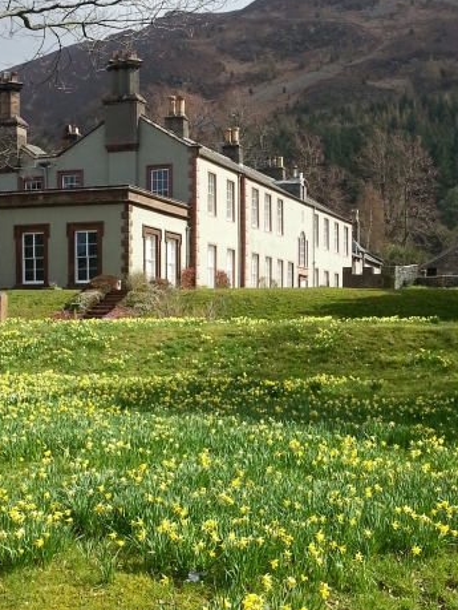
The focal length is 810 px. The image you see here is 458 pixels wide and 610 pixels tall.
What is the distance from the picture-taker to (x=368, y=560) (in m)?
4.98

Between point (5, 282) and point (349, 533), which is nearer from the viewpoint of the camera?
point (349, 533)

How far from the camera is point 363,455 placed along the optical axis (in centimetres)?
770

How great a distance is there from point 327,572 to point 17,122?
1828 inches

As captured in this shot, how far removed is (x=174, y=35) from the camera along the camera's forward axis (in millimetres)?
10002

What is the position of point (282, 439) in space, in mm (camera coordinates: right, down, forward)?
(549, 1384, 8261)

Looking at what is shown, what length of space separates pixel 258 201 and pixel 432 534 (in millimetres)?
43185

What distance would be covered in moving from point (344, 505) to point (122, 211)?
30168mm

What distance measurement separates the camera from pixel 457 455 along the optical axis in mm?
7961

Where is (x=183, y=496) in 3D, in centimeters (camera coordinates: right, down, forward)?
(-33, 138, 576)

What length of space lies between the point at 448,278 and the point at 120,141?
69.9 ft

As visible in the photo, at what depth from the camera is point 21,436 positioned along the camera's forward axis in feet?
26.5

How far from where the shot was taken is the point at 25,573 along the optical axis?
4722 mm

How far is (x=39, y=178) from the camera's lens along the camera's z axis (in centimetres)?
4474

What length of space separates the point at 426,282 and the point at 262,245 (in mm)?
10407

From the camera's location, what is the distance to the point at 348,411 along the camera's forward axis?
35.3ft

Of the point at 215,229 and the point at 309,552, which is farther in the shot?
the point at 215,229

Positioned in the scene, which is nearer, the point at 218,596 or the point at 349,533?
the point at 218,596

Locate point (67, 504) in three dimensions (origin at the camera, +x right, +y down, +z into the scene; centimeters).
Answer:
(-115, 142, 568)

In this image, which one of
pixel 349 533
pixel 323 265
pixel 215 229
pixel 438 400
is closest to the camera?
pixel 349 533

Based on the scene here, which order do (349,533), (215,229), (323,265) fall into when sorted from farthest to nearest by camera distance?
(323,265) > (215,229) > (349,533)

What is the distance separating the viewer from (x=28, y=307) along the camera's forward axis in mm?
30241

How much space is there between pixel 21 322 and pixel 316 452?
52.7 feet
